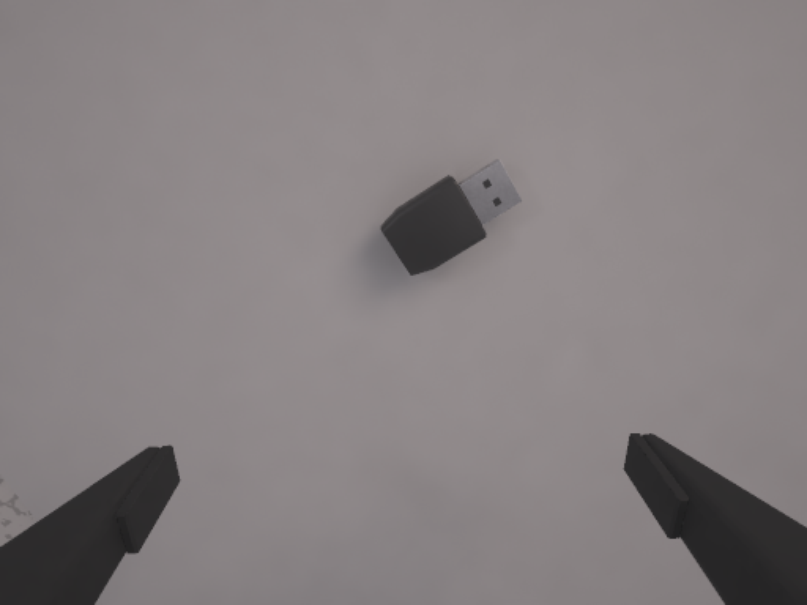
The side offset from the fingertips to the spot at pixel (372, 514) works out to 0.01 m left.
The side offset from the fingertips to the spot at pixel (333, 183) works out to 0.02 m left.
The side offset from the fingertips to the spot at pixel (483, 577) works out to 0.03 m right.
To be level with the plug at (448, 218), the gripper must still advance 0.03 m.
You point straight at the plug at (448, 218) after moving 0.01 m right and 0.05 m up.
